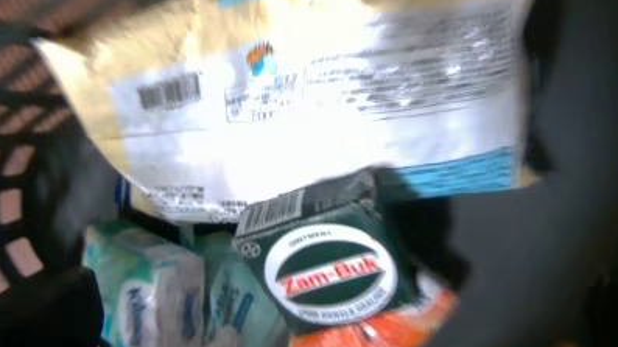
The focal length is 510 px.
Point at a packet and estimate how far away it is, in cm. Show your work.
Pixel: (279, 81)
Endpoints: (74, 110), (525, 56)
Size in the image = sqrt((525 - 74)**2 + (110 - 56)**2) = 454 px
True size ~ 18.3 cm
Depth = focal length * true size / size in the image = 510 * 18.3 / 454 = 20.6 cm
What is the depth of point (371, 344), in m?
0.244
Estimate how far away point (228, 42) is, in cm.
20.6
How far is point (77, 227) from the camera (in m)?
0.282
